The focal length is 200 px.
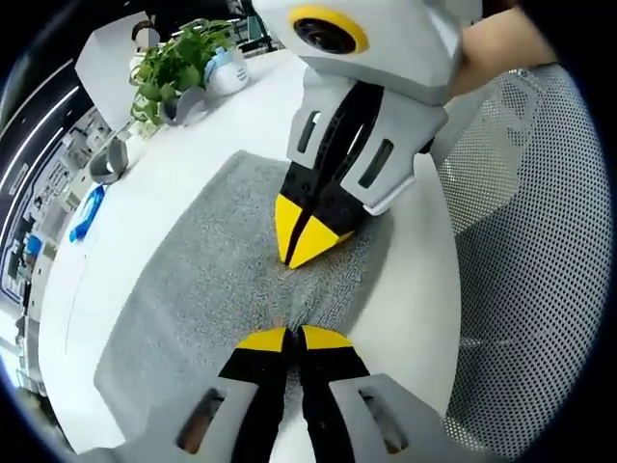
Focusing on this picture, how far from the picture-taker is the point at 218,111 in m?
0.398

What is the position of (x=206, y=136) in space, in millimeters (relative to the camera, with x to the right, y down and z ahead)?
(-180, -186, 326)

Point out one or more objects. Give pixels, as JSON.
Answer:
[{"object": "white table", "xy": [125, 203]}, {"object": "green potted plant", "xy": [174, 68]}]

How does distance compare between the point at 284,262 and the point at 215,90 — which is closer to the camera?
the point at 284,262

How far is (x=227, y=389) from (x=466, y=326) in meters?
0.154

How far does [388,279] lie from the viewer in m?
0.134

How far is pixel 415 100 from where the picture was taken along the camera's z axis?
0.066 m

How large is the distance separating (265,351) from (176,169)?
326 millimetres

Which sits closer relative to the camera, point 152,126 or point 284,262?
point 284,262

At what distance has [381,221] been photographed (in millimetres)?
160

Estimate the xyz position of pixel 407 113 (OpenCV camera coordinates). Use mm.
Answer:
(48, -56, 72)

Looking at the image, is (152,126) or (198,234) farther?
(152,126)

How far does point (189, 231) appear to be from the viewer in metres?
0.184

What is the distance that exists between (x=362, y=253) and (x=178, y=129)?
0.540 m

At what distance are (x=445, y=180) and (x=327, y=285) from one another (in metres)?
0.172

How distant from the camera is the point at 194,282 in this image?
0.152 m

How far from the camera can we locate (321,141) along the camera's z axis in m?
0.104

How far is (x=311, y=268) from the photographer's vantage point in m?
0.140
